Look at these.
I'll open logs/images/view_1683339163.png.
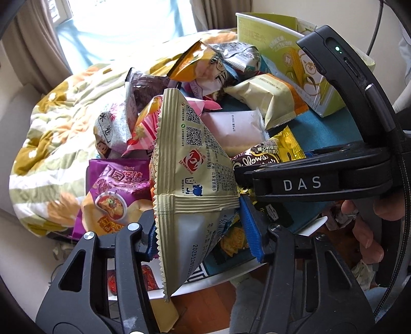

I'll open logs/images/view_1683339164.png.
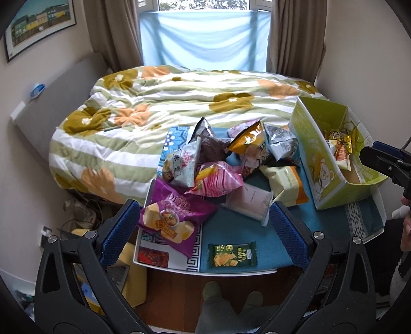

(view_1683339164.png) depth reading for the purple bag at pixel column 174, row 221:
252 mm
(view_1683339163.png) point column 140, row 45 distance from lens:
1070 mm
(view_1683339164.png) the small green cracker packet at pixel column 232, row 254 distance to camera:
263 mm
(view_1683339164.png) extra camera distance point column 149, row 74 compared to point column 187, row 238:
826 mm
